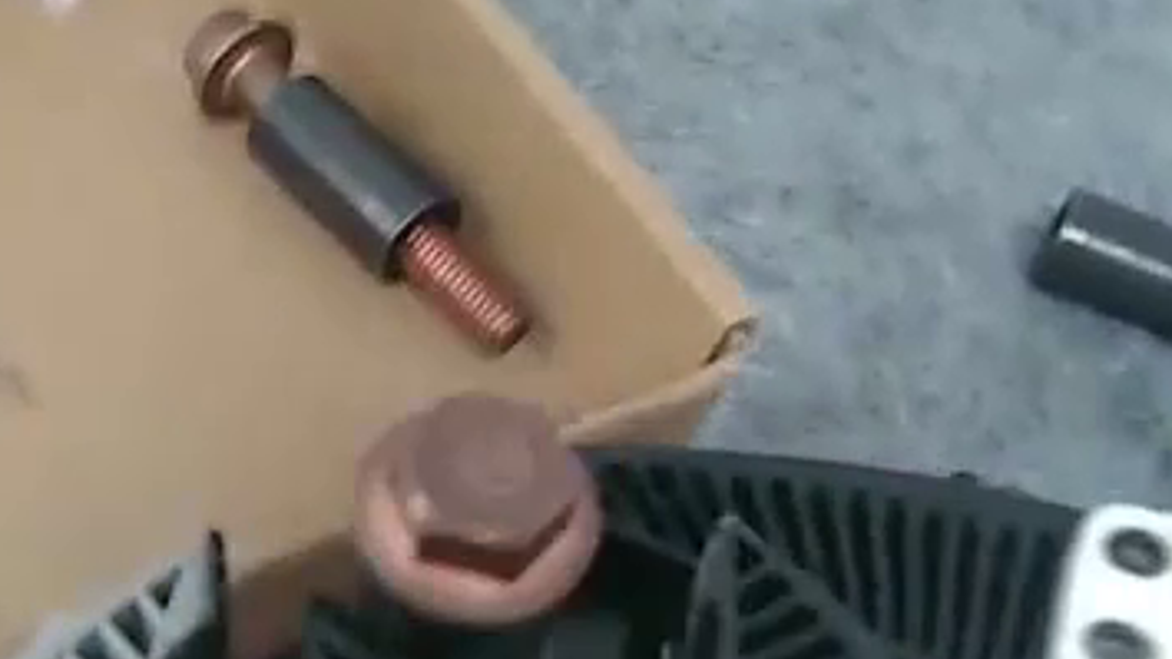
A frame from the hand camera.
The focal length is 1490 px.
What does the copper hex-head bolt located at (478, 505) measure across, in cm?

2.1 centimetres

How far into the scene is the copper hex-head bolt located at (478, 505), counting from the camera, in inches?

4.8 inches

